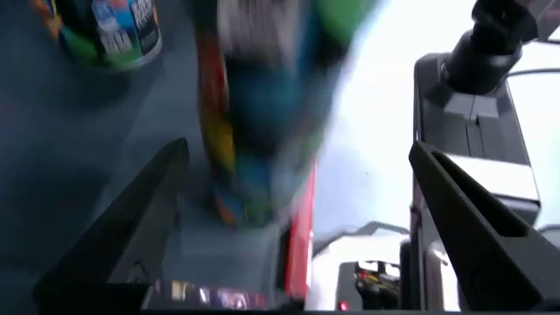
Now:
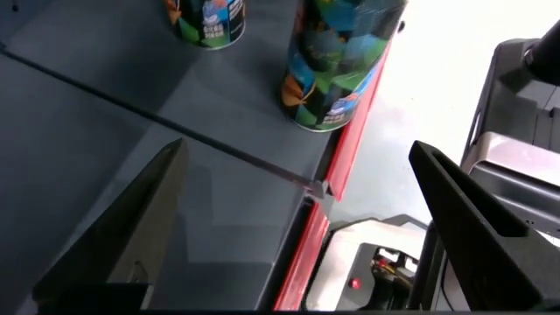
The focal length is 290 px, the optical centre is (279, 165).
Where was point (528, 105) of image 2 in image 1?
[456, 118]
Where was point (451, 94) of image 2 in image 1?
[385, 93]
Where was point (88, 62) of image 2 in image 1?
out of view
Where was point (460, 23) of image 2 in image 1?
[376, 26]
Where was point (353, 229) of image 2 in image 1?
[329, 250]
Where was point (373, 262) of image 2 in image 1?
[355, 276]
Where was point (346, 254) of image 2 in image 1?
[327, 280]
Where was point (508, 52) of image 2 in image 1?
[426, 69]
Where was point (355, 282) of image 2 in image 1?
[344, 305]
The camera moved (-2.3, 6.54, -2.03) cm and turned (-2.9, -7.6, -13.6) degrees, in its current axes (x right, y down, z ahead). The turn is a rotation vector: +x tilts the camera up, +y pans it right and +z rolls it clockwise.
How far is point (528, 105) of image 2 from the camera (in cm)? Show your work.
In image 1: (456, 118)
Lens distortion: small
Corrected for the turn = (456, 118) rotated by (2.9, 7.6, 13.6) degrees = (524, 150)
Disparity in y = 150 - 105 = 45 px
Pixels from centre = 150 - 165 = -15 px
Depth = (focal length * move down - pixels from centre * move ahead) / disparity = (290 * 6.54 - (-15) * (-2.03)) / 45 = (1896.6 - 30.45) / 45 = 1866.15 / 45 = 41.5 cm
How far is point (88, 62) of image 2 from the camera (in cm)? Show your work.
In image 1: out of view, so can't triangulate
Estimated depth: about 24.6 cm
